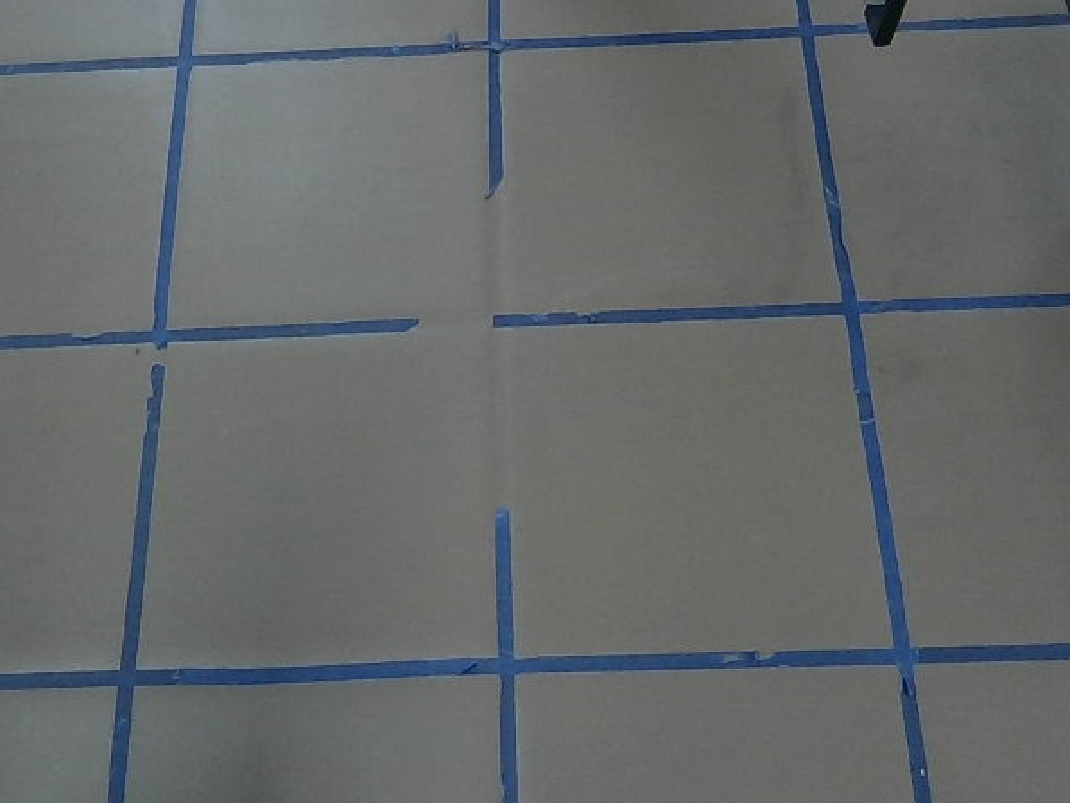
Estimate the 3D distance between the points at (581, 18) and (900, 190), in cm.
27.9
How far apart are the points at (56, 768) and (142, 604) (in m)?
0.109
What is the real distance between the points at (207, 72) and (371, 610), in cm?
45.0
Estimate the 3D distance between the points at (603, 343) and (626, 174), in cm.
14.1
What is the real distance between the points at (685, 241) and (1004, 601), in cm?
31.9
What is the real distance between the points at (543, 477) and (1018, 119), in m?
0.450
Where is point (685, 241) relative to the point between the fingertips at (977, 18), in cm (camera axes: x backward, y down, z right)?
-33.3, 7.5, -7.6
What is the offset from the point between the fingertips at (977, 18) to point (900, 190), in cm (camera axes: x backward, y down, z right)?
-33.8, 3.8, 8.1
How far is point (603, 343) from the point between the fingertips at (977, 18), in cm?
36.3
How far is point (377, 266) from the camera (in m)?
0.908
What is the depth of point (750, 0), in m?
0.987
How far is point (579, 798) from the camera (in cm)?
74.8
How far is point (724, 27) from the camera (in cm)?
97.8
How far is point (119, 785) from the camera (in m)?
0.769
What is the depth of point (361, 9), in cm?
100.0
